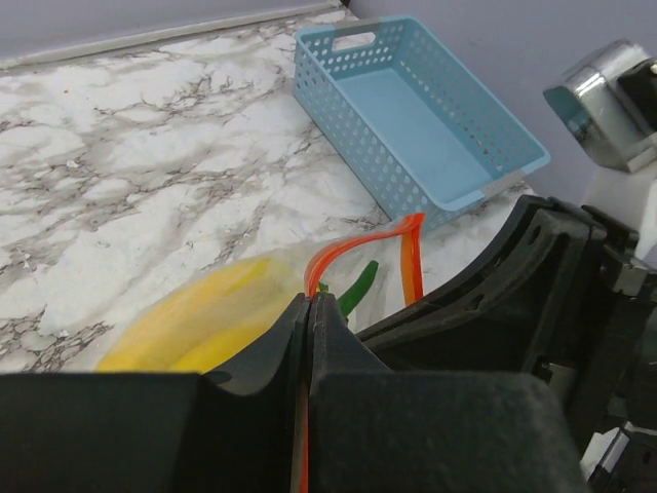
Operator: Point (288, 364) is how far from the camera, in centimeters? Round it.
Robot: Around 8 cm.
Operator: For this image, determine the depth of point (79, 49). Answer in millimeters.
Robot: It's roughly 490 mm from the lens.
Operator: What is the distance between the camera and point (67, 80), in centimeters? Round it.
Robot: About 46 cm.
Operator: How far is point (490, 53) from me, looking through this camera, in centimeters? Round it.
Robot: 59 cm.
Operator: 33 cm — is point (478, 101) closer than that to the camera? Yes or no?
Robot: No
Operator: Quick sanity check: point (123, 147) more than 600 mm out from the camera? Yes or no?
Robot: No
